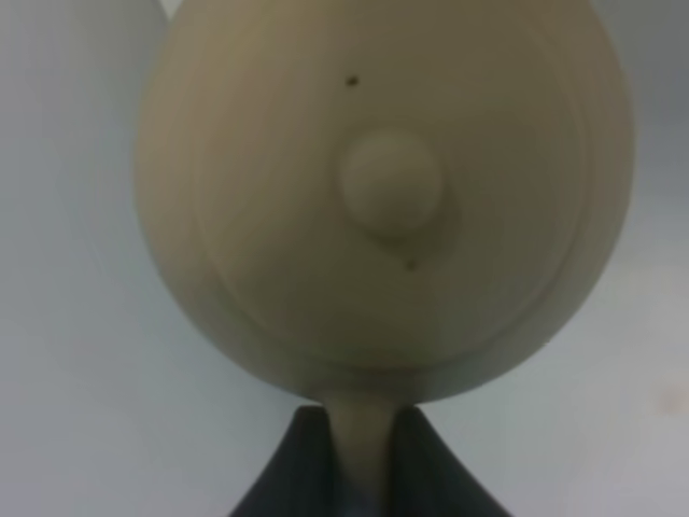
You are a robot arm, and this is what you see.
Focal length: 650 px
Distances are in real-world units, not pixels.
Q: How far from point (609, 488) is point (617, 386)?
A: 5.6 centimetres
Q: How far from point (524, 404) is point (636, 344)?
A: 5.7 centimetres
Q: How far from point (73, 447) is point (628, 269)?
A: 22.0 centimetres
Q: Let me know the depth of point (617, 386).
A: 22.5 centimetres
Q: Point (628, 269) nearer to the lens than point (666, 101)? Reply YES or NO.
A: NO
Q: depth from camera for point (636, 344)
A: 21.0 centimetres
Q: Say the depth of point (73, 447).
A: 26.9 centimetres
Q: Point (609, 488) is less than 47 centimetres from camera, true? Reply YES or NO.
A: YES
